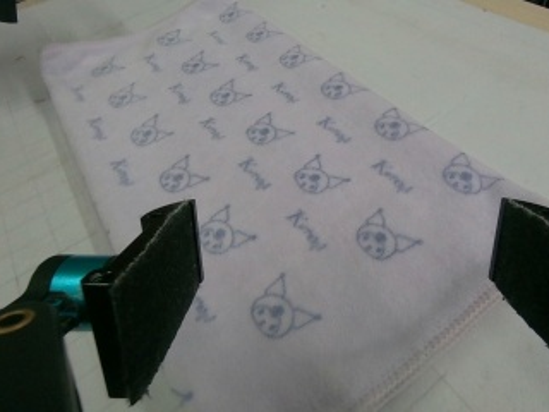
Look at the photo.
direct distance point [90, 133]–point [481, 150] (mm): 266
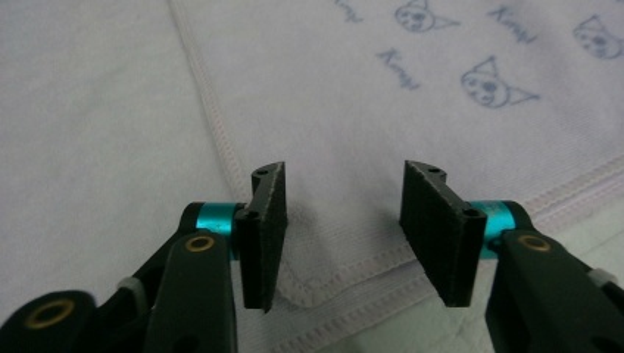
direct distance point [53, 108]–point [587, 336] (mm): 220
